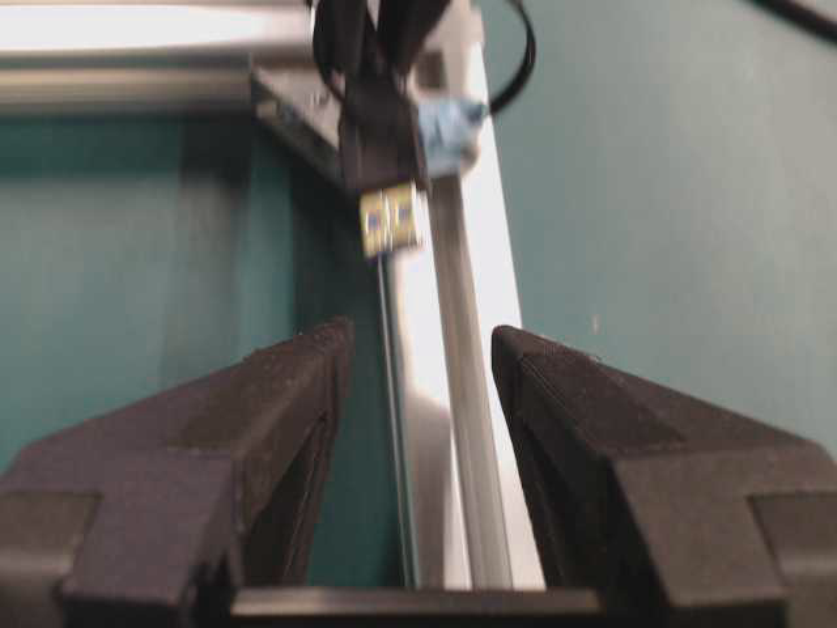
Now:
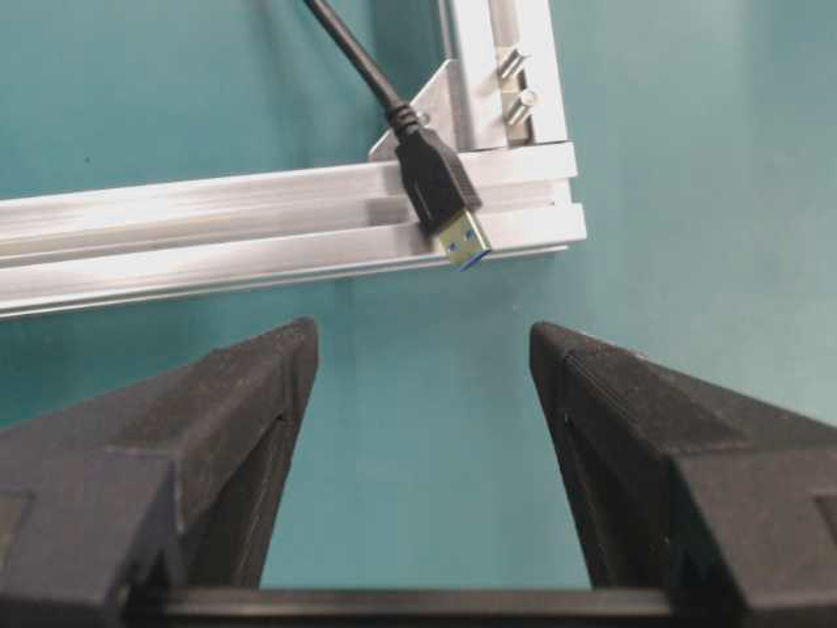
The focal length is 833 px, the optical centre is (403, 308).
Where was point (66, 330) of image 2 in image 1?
out of view
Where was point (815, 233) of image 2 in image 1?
out of view
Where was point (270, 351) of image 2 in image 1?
on the gripper
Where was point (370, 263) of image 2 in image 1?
out of view
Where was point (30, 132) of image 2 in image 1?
out of view
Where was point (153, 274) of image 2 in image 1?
out of view
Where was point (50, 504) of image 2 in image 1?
on the gripper
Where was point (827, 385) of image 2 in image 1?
out of view
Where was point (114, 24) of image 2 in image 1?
out of view
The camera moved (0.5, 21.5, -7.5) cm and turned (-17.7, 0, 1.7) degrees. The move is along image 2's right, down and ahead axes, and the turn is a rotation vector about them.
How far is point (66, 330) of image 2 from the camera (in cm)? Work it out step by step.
Match in image 1: out of view, so can't triangulate
Estimated depth ≈ 25.2 cm
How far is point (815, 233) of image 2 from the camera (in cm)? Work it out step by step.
Match in image 1: out of view, so can't triangulate
Estimated depth ≈ 28.3 cm
